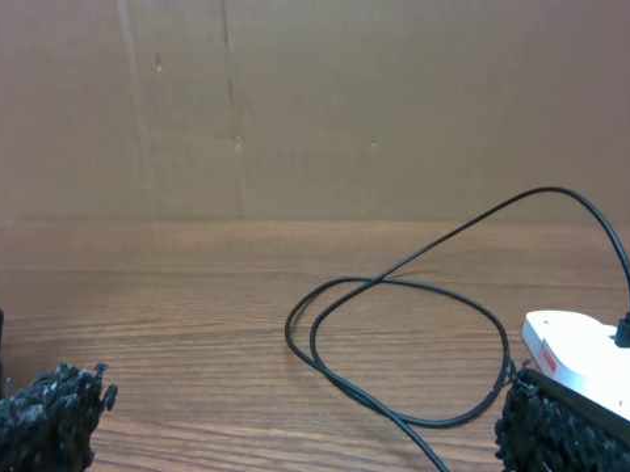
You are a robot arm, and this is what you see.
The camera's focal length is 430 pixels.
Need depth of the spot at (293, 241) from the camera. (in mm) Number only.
560
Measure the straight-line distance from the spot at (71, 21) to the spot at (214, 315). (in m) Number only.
0.426
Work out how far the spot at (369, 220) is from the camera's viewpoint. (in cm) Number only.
60.8
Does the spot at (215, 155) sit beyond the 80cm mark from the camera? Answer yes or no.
No
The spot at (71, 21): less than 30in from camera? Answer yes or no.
Yes
